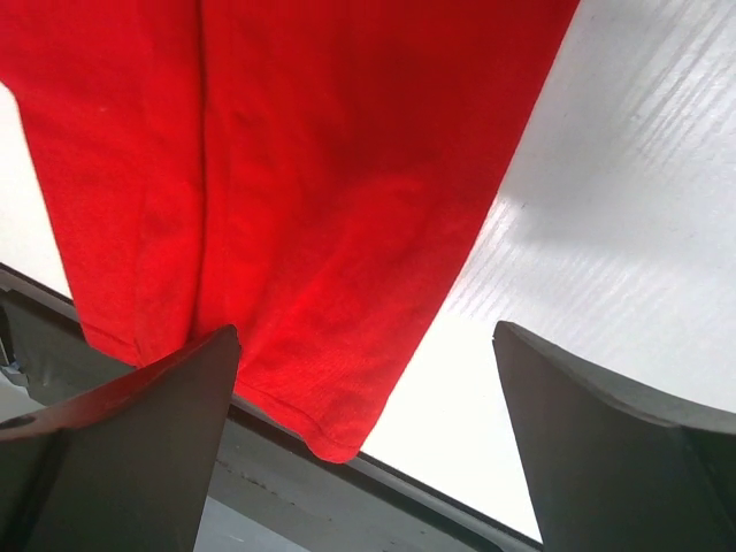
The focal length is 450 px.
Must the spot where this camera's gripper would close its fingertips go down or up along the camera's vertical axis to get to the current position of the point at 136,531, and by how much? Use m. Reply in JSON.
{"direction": "down", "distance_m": 0.031}

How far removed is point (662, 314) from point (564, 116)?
0.086 metres

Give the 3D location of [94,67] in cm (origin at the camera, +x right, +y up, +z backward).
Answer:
(-11.8, 9.1, -19.1)

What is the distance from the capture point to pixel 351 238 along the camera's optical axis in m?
0.192

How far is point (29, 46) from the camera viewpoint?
0.197 metres

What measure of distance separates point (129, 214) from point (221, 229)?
57 mm

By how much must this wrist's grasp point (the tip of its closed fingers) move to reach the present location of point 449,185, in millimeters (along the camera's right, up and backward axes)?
(31, 52, -16)

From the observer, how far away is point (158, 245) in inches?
9.04

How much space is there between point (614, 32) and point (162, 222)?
0.657 ft

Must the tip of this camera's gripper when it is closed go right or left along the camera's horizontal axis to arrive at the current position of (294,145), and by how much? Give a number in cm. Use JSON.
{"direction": "left", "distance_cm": 2.8}

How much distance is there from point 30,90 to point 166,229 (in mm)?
87

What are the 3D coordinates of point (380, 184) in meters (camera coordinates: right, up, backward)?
(0.004, 0.037, -0.174)

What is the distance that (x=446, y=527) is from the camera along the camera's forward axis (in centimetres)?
30.5

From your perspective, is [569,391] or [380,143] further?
[380,143]

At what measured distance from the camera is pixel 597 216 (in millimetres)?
157

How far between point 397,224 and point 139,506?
0.128 meters

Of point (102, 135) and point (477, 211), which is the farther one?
point (102, 135)

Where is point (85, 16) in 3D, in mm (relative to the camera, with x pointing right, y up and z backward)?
(-114, 106, -180)

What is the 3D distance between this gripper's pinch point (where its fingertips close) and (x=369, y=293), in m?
0.057

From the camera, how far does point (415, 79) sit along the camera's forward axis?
0.149 metres

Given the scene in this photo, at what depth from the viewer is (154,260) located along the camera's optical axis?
0.775 feet

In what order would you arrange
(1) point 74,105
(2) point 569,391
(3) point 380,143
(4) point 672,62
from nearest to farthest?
(2) point 569,391 → (4) point 672,62 → (3) point 380,143 → (1) point 74,105

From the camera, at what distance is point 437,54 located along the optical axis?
0.143 meters

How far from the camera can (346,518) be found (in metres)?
0.334

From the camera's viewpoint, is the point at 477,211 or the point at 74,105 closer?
the point at 477,211

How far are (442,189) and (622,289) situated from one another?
0.257 ft

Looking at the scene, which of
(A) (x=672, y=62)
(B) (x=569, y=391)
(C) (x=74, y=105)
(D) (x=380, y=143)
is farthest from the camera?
(C) (x=74, y=105)
